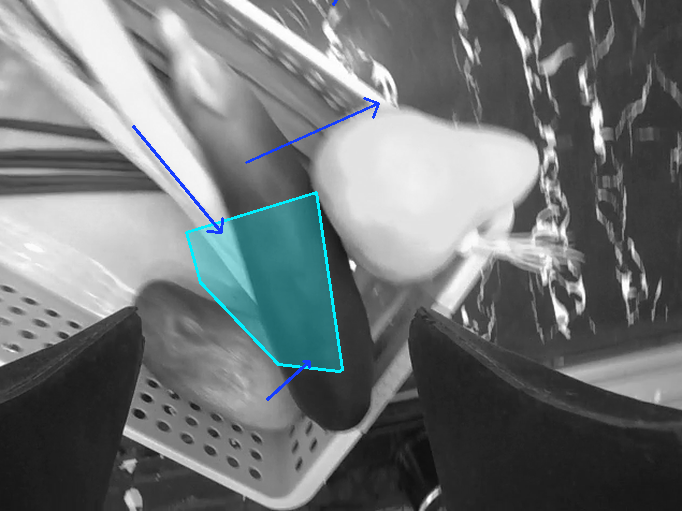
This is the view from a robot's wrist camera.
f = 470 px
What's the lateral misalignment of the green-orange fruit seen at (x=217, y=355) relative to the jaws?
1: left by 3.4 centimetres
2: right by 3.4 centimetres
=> 1
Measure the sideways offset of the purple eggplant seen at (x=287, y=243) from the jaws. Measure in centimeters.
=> Right by 0.5 centimetres
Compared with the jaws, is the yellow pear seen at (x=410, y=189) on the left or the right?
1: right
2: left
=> 1
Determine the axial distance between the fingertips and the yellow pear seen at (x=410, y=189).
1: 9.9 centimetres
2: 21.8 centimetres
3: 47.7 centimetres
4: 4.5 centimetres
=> 4
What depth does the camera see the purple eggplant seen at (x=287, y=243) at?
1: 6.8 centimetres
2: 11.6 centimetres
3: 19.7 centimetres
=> 3
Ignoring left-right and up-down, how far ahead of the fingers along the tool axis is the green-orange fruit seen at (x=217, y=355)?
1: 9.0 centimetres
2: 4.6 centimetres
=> 2
